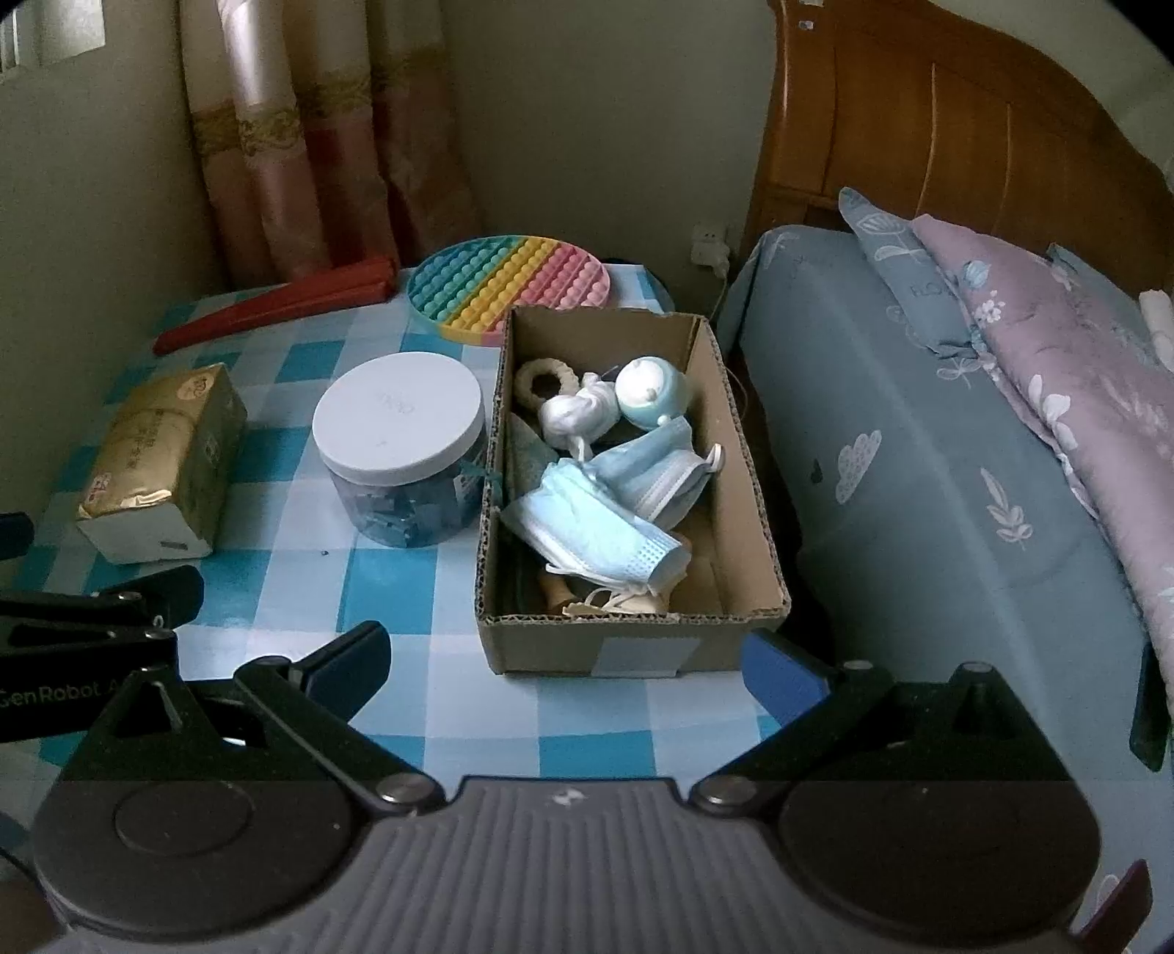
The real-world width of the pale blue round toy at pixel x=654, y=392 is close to 43 millimeters.
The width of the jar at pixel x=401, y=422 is 86 millimeters.
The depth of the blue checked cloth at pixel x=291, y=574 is 290 millimeters.
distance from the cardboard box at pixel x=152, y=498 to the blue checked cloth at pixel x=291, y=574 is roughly 99 millimeters
